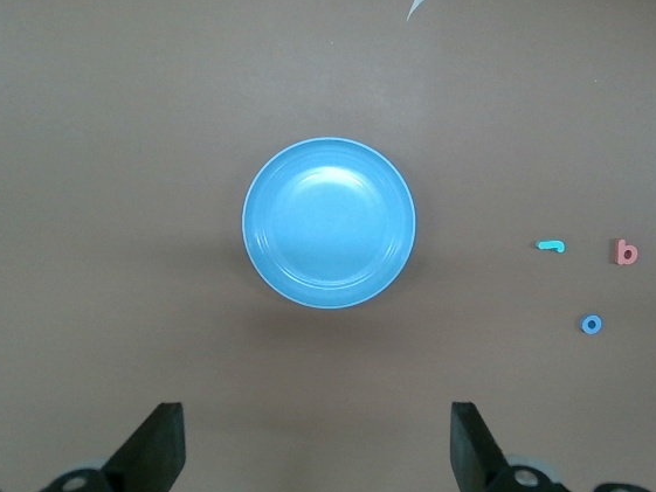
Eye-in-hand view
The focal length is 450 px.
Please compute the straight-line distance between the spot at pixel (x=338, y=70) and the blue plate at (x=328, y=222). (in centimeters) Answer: Approximately 17.4 cm.
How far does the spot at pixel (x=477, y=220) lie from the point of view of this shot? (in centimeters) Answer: Approximately 54.1 cm.
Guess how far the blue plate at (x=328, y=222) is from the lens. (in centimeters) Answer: Approximately 53.6 cm.
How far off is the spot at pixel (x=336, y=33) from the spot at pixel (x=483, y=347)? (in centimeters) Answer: Approximately 42.0 cm.
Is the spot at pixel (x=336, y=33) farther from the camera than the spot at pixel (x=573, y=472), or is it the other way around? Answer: The spot at pixel (x=573, y=472).
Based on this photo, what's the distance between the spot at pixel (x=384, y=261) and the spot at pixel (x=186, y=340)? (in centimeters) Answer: Approximately 26.3 cm.
